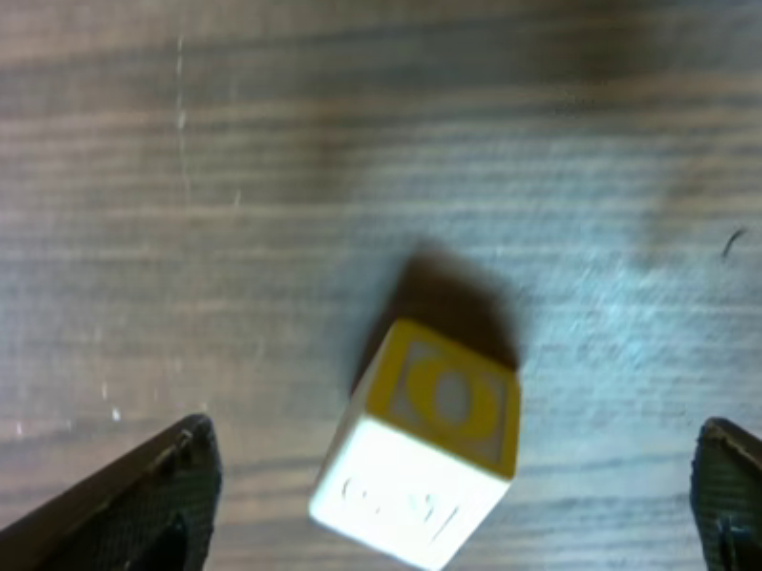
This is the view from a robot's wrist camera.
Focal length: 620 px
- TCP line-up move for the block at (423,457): 5 mm to the left; 10 mm down.
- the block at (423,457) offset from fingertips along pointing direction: 8 mm.
